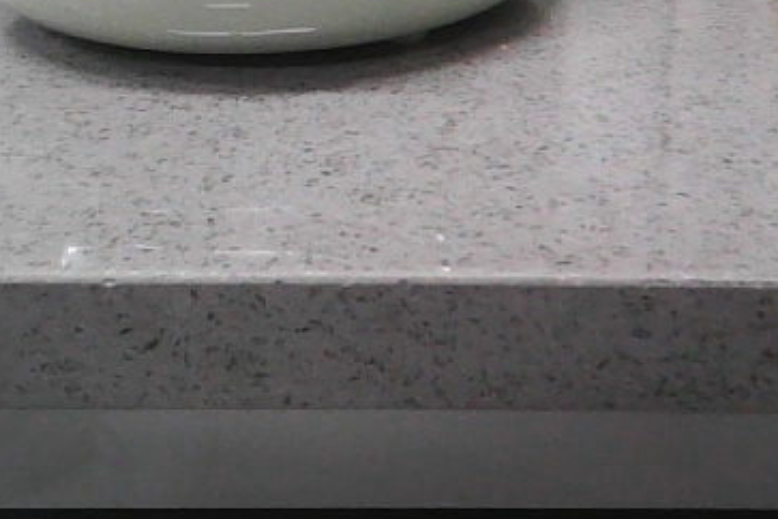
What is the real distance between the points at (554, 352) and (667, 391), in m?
0.03
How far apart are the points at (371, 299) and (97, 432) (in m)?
0.10
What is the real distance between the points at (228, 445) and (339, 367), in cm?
5.7
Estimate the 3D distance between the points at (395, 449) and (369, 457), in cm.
0.8
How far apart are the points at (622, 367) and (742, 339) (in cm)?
3.0
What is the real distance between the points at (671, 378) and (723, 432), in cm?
4.5
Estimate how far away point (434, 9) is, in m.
0.36
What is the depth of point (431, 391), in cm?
26.4
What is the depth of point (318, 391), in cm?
26.4
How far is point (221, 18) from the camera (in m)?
0.34
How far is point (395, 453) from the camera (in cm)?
29.6
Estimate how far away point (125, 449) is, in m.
0.30
